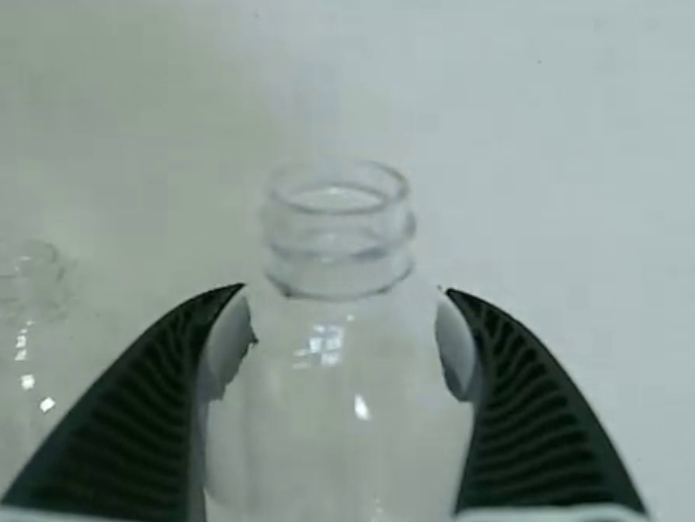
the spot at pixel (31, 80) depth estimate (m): 0.168
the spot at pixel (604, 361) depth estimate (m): 0.178
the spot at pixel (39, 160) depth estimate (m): 0.176
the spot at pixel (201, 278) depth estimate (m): 0.182
